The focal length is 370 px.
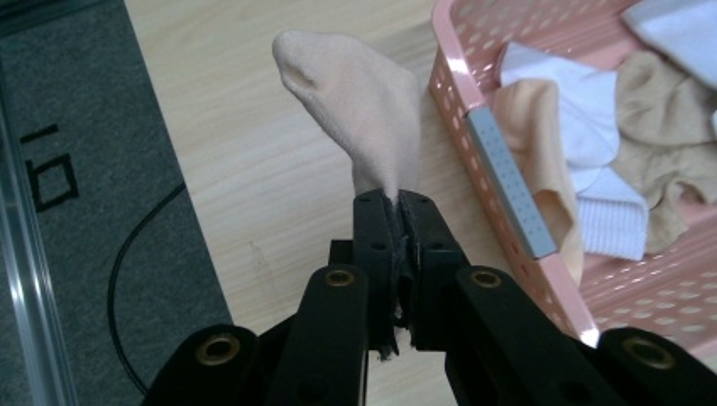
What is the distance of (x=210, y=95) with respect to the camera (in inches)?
10.95

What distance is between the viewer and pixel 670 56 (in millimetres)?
256

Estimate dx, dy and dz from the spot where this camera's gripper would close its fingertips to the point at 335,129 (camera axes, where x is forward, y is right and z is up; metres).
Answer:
(0.012, -0.017, 0.033)

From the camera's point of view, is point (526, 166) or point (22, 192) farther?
point (22, 192)

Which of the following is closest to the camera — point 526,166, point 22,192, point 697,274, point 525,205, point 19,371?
point 525,205

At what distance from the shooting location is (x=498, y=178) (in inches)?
7.02

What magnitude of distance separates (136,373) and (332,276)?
1005 mm

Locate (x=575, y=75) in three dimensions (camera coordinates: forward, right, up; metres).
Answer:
(0.261, 0.155, 0.092)

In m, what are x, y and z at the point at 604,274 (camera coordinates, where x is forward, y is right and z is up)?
(0.247, 0.167, -0.048)

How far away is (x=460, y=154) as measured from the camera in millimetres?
261

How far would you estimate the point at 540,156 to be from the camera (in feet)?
0.636

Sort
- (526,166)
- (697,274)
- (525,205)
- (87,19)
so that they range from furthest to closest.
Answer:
(87,19), (697,274), (526,166), (525,205)

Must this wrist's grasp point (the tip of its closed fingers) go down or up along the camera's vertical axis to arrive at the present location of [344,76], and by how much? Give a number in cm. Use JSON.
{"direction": "up", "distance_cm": 4.9}

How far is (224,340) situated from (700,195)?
1.004 ft

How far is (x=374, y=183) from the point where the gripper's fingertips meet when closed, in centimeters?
2.7

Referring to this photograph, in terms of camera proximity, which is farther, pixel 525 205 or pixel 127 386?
pixel 127 386

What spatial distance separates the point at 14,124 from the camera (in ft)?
3.143

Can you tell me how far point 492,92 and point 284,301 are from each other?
0.690ft

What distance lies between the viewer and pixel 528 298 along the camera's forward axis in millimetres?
67

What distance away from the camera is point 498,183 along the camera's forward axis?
18.0 cm

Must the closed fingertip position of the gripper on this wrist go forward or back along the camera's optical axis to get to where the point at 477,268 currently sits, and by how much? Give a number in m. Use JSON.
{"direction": "back", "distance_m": 0.036}

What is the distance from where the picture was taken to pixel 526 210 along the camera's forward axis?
0.175m

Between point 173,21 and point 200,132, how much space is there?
98 mm

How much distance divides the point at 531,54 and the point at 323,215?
0.187m

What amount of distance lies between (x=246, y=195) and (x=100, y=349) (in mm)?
870

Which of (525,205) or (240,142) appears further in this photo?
(240,142)

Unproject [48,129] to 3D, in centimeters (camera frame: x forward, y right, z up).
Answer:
(95.3, -81.3, 19.4)
